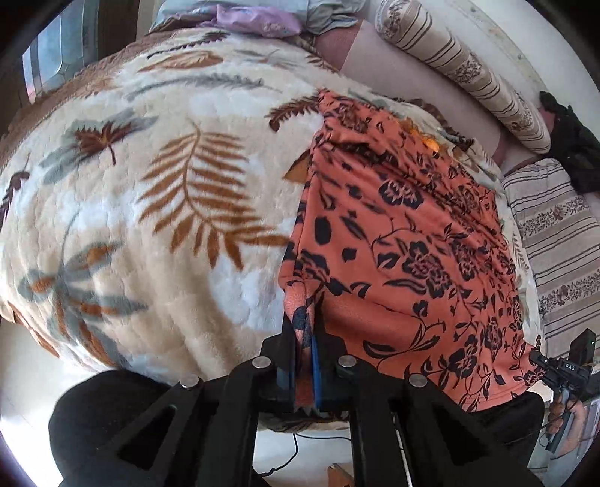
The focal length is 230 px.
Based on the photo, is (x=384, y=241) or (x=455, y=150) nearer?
(x=384, y=241)

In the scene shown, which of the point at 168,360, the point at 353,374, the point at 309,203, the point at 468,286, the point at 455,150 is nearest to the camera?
the point at 353,374

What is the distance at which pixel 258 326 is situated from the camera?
6.18 inches

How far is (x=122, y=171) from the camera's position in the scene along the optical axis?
159 mm

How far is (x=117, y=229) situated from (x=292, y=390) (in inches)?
6.70

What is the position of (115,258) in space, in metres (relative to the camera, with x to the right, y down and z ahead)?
(-0.136, 0.001, 0.131)

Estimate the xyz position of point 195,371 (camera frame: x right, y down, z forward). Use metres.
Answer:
(-0.073, 0.079, 0.135)

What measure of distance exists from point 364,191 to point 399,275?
10.7 cm

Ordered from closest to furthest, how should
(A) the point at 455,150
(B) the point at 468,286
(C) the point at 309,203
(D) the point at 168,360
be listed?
(D) the point at 168,360, (C) the point at 309,203, (B) the point at 468,286, (A) the point at 455,150

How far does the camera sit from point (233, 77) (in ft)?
0.95

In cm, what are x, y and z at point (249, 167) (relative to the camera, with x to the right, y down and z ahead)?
(-4.9, -9.0, 21.3)

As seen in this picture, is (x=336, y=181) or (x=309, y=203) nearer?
(x=309, y=203)

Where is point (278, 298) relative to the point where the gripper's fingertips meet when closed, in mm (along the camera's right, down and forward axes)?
(-15, -5, 39)

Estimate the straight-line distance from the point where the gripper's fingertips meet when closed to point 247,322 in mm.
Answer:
45

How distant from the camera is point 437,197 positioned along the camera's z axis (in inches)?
12.39

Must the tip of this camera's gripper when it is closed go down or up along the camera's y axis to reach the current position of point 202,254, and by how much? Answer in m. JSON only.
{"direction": "up", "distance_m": 0.037}

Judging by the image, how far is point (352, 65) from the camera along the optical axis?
1.537 feet

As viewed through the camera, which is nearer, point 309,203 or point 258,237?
point 258,237

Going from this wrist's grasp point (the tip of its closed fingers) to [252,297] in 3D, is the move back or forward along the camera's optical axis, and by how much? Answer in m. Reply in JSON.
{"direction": "forward", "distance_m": 0.032}

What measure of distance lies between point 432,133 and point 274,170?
52.4cm

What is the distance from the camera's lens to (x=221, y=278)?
15.9 cm

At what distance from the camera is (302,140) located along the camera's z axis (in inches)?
10.55

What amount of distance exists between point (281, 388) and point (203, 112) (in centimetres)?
30.1

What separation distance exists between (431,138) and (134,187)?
0.57 m

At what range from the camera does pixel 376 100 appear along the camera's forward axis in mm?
440

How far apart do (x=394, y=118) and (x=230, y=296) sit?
1.515 ft

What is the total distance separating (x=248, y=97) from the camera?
0.902 feet
